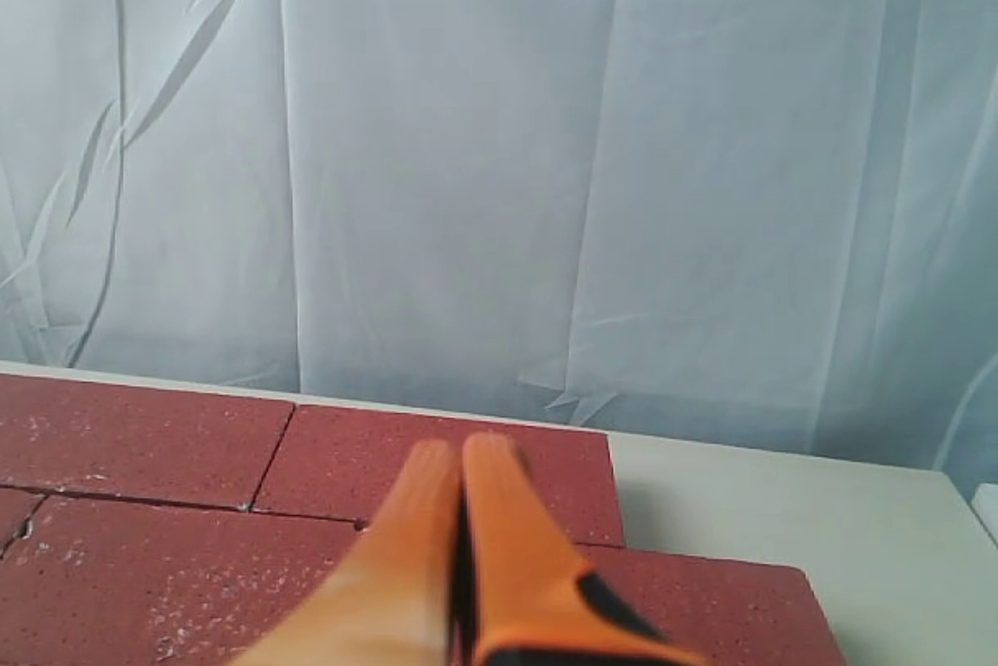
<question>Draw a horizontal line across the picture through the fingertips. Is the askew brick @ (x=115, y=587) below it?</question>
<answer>yes</answer>
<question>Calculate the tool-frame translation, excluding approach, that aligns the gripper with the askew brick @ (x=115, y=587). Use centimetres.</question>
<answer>left 19.2; down 24.4</answer>
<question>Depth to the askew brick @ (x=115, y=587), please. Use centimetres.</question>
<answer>45.2</answer>
